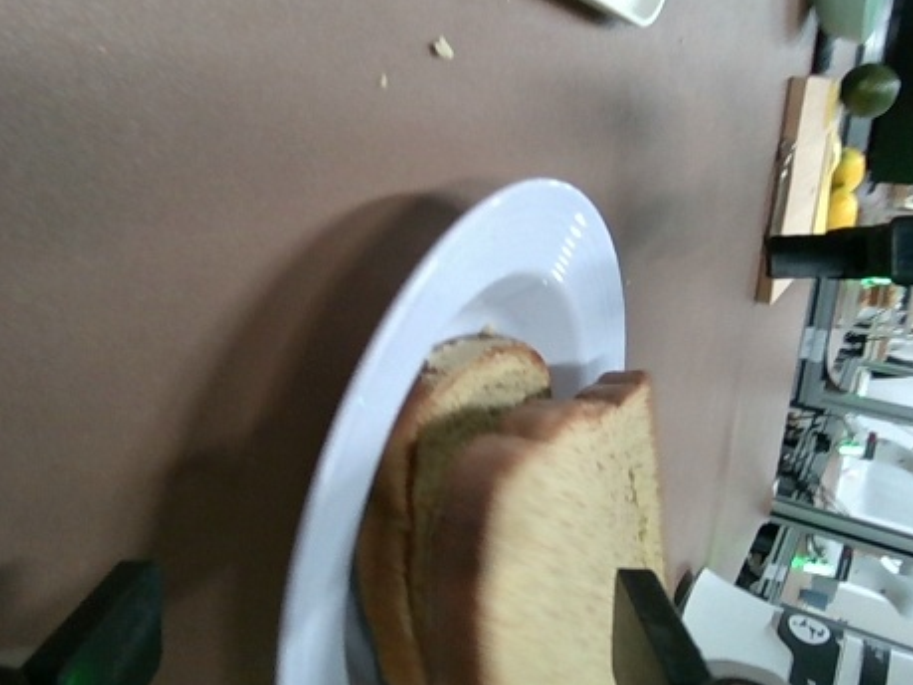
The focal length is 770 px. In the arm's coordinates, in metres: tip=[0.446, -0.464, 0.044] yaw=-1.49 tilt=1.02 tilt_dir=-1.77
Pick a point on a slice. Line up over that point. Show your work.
Slice: pixel (551, 498)
Where the gripper would land: (314, 579)
Error right in the image ≈ 0.077 m
Error up in the image ≈ -0.012 m, after correcting for the viewing angle (in raw pixels, the point is above the landing spot)
Image right, in the arm's axes = (cos(yaw), sin(yaw)) = (cos(-1.49), sin(-1.49)) = (0.081, -0.997)
Image up, in the arm's axes = (-sin(yaw), cos(yaw)) = (0.997, 0.081)
Move = error right × image right + error up × image up = 0.077 × (0.081, -0.997) + (-0.012) × (0.997, 0.081) = (-0.006, -0.078) m
Target = tip + move = (0.446, -0.464) + (-0.006, -0.078) = (0.440, -0.542) m
Distance to move = √((-0.006)² + (-0.078)²) = 0.078 m
Lined up to begin with (within 0.02 m)? 0.078 ≥ 0.02, so no
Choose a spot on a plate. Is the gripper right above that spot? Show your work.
Plate: pixel (524, 269)
Where the gripper would land: (314, 579)
Error right in the image ≈ 0.110 m
Error up in the image ≈ 0.046 m
Image right, in the arm's axes = (cos(yaw), sin(yaw)) = (cos(-1.49), sin(-1.49)) = (0.081, -0.997)
Image up, in the arm's axes = (-sin(yaw), cos(yaw)) = (0.997, 0.081)
Move = error right × image right + error up × image up = 0.110 × (0.081, -0.997) + 0.046 × (0.997, 0.081) = (0.055, -0.106) m
Target = tip + move = (0.446, -0.464) + (0.055, -0.106) = (0.501, -0.570) m
Distance to move = √(0.055² + (-0.106)²) = 0.119 m
Lined up (within 0.02 m)? 0.119 ≥ 0.02, so no
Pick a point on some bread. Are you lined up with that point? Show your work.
Bread: pixel (476, 379)
Where the gripper would land: (314, 579)
Error right in the image ≈ 0.092 m
Error up in the image ≈ 0.013 m
Image right, in the arm's axes = (cos(yaw), sin(yaw)) = (cos(-1.49), sin(-1.49)) = (0.081, -0.997)
Image up, in the arm's axes = (-sin(yaw), cos(yaw)) = (0.997, 0.081)
Move = error right × image right + error up × image up = 0.092 × (0.081, -0.997) + 0.013 × (0.997, 0.081) = (0.020, -0.091) m
Target = tip + move = (0.446, -0.464) + (0.020, -0.091) = (0.466, -0.555) m
Distance to move = √(0.020² + (-0.091)²) = 0.093 m
Lined up (within 0.02 m)? 0.093 ≥ 0.02, so no
